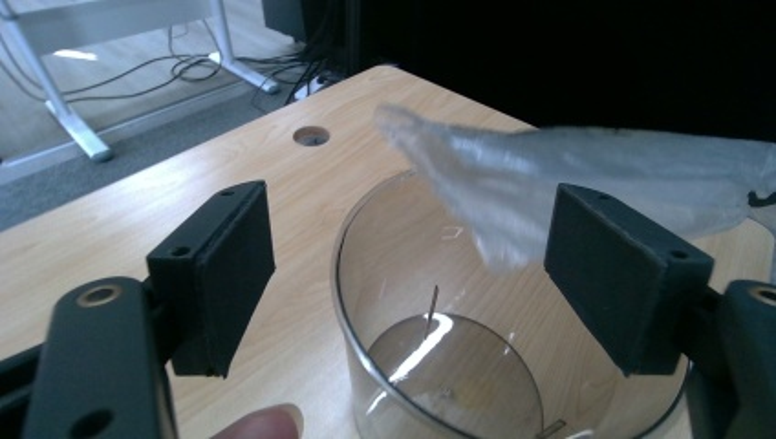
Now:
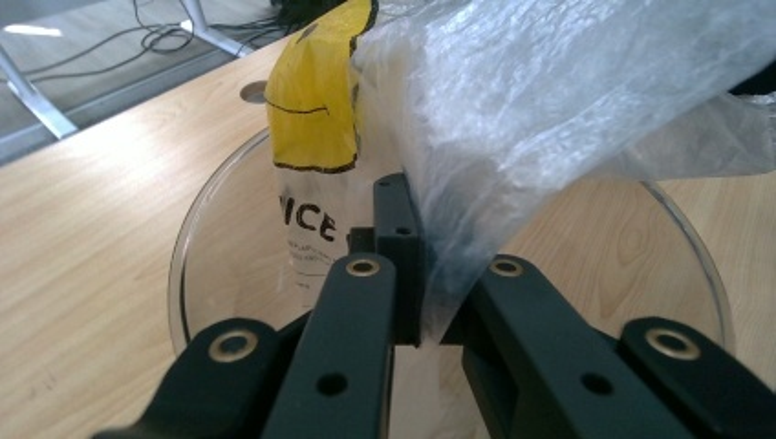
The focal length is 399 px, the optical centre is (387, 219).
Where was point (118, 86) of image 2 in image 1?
[147, 110]
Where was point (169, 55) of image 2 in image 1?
[196, 84]
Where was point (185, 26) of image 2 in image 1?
[213, 57]
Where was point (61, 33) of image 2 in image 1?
[96, 58]
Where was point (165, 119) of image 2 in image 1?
[230, 156]
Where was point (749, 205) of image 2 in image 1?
[733, 258]
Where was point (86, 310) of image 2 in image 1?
hidden
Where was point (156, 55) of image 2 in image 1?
[184, 83]
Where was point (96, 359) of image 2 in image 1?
hidden
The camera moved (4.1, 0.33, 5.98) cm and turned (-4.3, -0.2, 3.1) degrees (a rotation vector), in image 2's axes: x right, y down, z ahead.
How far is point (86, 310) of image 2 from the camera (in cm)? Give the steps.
In image 1: hidden, so can't triangulate
Depth by eye ≈ 27.6 cm
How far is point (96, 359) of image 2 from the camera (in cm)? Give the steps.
In image 1: hidden, so can't triangulate
Depth by eye ≈ 25.4 cm
